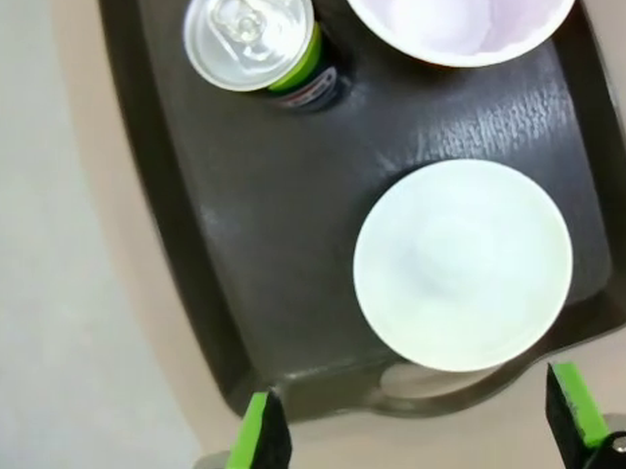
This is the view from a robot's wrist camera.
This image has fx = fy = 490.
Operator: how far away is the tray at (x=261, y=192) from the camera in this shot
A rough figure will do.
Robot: The depth is 29 cm.
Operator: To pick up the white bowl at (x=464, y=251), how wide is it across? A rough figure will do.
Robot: Looks like 12 cm.
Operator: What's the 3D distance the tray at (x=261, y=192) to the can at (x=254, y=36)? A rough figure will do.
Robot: roughly 15 cm
